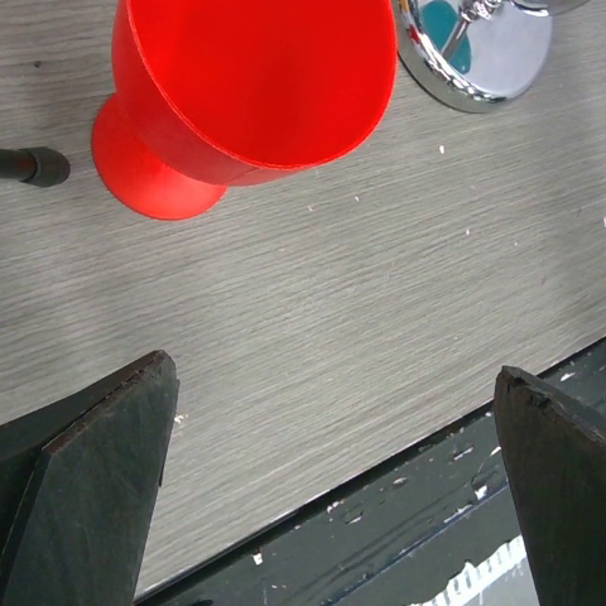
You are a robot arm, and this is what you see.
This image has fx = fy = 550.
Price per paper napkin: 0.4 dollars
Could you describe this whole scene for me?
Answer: A red goblet-shaped cup stands on a grey wood-grain surface, with a round shiny metal base at the top right and a dark rod tip at the left. Two dark gripper fingers reach in from the lower left and right. Along the bottom right runs a dark edge with chipped, worn paint.
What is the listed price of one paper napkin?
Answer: 0.4 dollars
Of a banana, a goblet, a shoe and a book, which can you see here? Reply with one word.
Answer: Goblet
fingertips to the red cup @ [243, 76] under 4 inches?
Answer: no
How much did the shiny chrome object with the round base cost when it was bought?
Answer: Can't tell from the photo.
